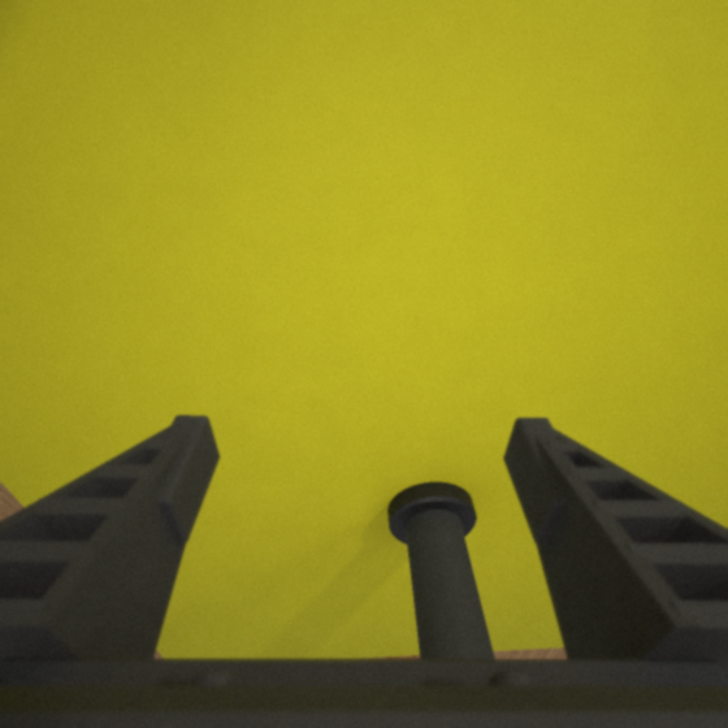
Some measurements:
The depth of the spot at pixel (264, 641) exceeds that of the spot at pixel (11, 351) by 318 millimeters.
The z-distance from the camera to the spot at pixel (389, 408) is 333 millimeters.
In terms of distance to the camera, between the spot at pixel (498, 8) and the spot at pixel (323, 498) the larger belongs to the spot at pixel (323, 498).
